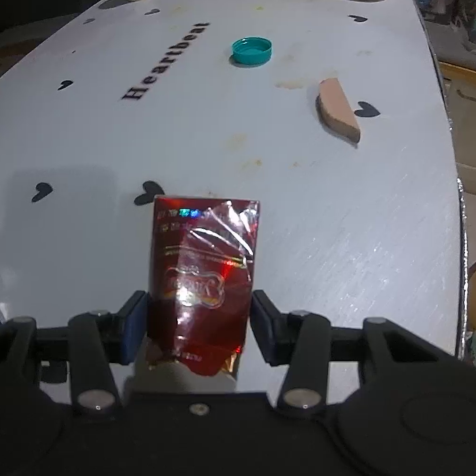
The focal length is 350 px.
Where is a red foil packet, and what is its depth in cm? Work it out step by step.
Position in the image: (203, 238)
Edge pixels: (197, 373), (207, 198)
Size in the image = sqrt((207 - 197)**2 + (373 - 198)**2) = 175 px
Physical size ~ 6.9 cm
Depth = focal length * physical size / size in the image = 350 * 6.9 / 175 = 13.8 cm
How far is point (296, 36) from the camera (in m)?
0.426
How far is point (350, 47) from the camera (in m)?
0.392
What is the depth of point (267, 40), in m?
0.396
